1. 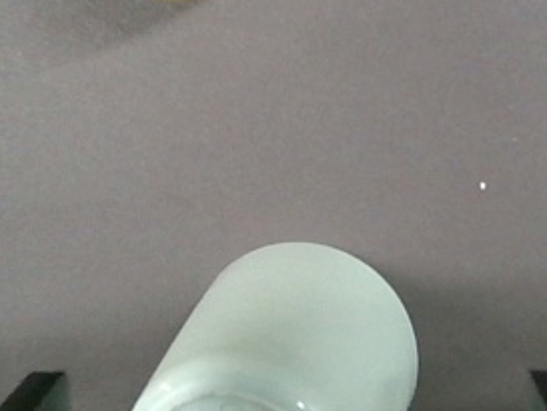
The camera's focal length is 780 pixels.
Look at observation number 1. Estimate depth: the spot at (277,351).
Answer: Seen from the camera, the spot at (277,351) lies at a depth of 7.2 in.
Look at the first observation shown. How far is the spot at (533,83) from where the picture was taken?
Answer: In camera coordinates, the spot at (533,83) has a depth of 9.1 in.
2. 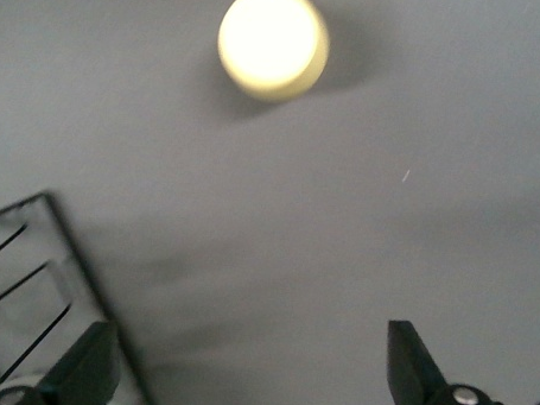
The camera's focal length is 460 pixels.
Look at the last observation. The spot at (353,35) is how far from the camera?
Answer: The camera is separated from the spot at (353,35) by 13.2 in.
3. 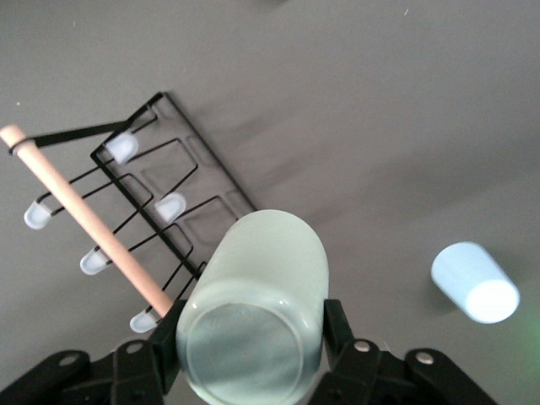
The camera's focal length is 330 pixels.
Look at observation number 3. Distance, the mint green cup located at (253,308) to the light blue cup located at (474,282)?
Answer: As the crow flies, the mint green cup located at (253,308) to the light blue cup located at (474,282) is 13.9 in.
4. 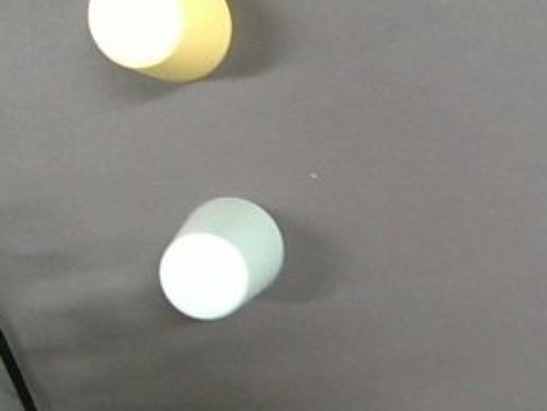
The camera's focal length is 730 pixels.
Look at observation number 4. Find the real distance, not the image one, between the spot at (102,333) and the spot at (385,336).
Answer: The distance separating the spot at (102,333) and the spot at (385,336) is roughly 8.6 in.
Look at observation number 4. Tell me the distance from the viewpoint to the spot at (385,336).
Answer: The distance from the camera to the spot at (385,336) comes out to 21.2 in.
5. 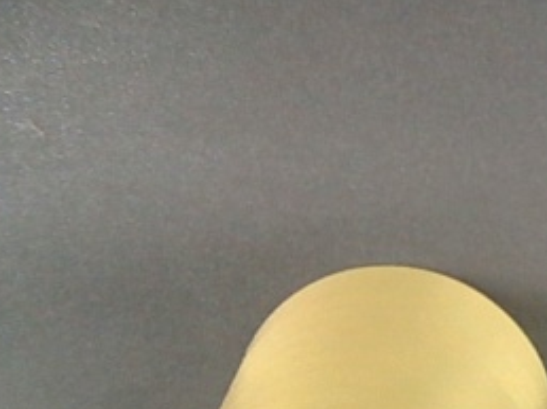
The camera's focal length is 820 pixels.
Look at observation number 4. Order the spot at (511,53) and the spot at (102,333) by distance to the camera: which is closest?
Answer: The nearer to the camera, of the spot at (511,53) and the spot at (102,333), is the spot at (511,53).
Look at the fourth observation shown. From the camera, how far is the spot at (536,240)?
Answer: Relative to the camera, the spot at (536,240) sits at a depth of 20.0 in.
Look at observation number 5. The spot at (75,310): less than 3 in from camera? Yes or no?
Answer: no
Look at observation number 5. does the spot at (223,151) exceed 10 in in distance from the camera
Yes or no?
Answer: no
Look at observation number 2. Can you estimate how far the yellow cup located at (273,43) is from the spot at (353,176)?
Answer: From the spot at (353,176) to the yellow cup located at (273,43) it is 5.5 in.
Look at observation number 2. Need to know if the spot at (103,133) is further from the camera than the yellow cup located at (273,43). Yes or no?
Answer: yes
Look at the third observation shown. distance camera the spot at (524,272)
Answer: The scene depth at the spot at (524,272) is 17.4 in.
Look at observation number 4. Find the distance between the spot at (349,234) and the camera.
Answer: From where the picture was taken, the spot at (349,234) is about 20.8 in away.
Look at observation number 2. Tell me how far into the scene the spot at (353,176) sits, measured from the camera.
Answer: Looking through the camera, the spot at (353,176) is about 14.2 in away.
